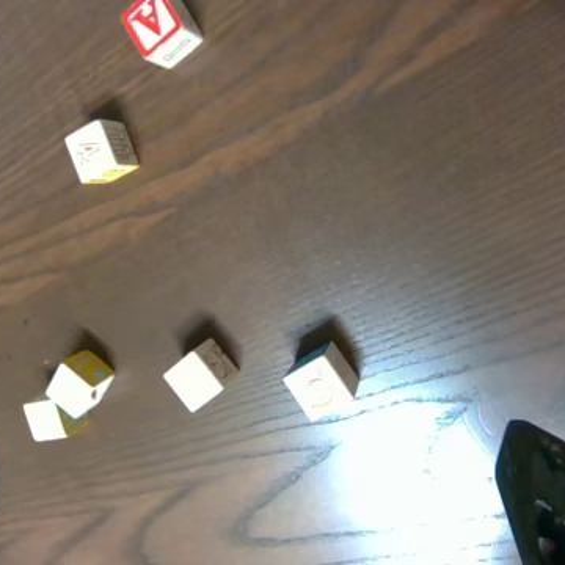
Prompt: Compute the depth of the block at x=196, y=377 in camera coordinates. A rough figure will do.
Response: 32 cm

Prompt: How wide is the block at x=196, y=377, for grasping purposes? A rough figure will do.
Response: 4 cm

